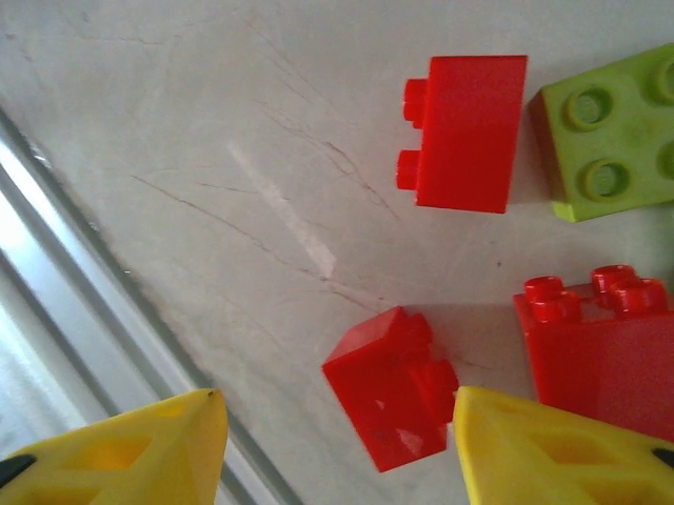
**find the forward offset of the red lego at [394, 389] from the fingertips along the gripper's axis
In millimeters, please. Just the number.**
13

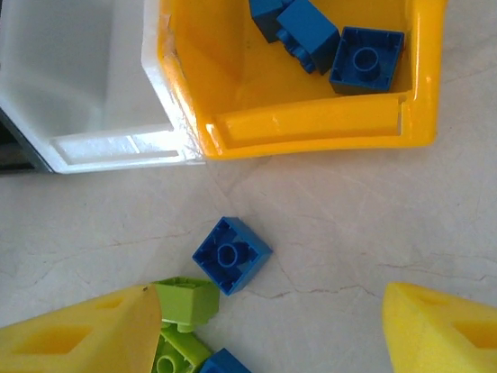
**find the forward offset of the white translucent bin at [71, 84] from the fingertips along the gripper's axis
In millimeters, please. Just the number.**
183

